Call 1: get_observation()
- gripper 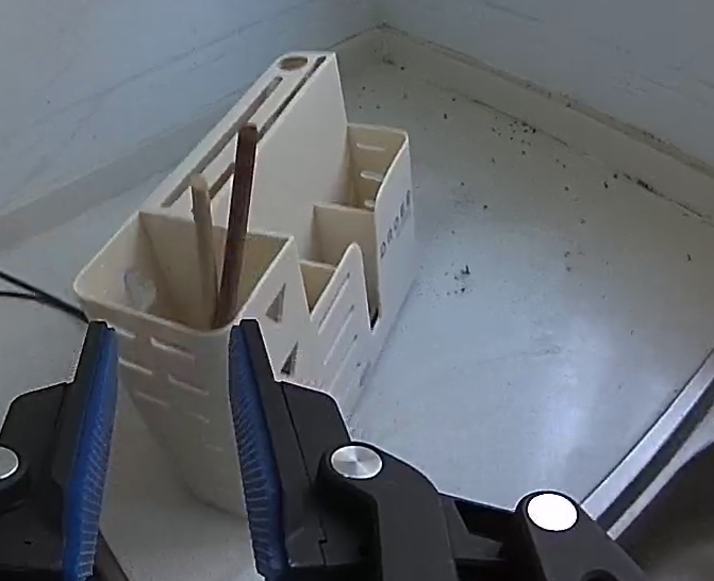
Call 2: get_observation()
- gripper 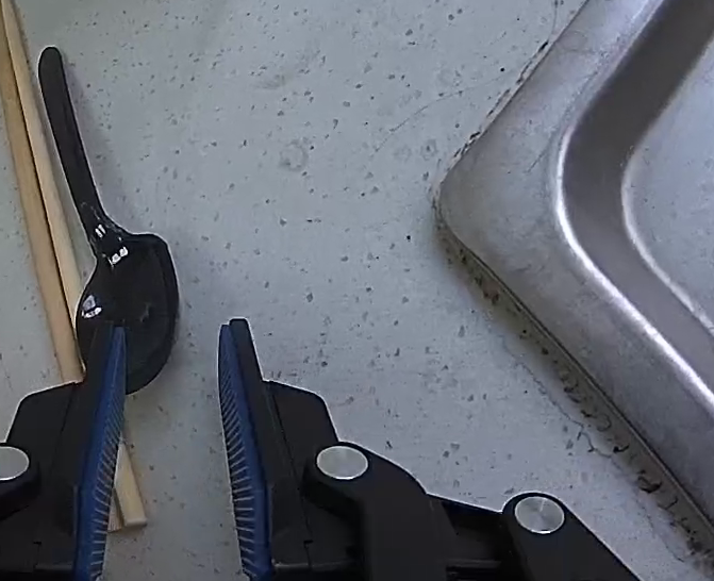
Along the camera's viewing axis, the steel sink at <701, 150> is 116 millimetres out.
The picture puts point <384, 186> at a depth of 136 millimetres.
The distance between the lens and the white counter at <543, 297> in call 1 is 458 millimetres.
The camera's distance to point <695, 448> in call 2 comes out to 98 millimetres.
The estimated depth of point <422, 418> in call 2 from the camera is 125 millimetres.
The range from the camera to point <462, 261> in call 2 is 127 millimetres.
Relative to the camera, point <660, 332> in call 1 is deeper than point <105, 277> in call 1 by 148 millimetres.
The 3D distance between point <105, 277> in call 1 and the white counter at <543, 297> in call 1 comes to 306 millimetres.
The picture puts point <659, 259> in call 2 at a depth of 117 millimetres.
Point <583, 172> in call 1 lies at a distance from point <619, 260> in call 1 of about 109 millimetres.
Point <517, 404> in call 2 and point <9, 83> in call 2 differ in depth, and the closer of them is point <517, 404> in call 2.
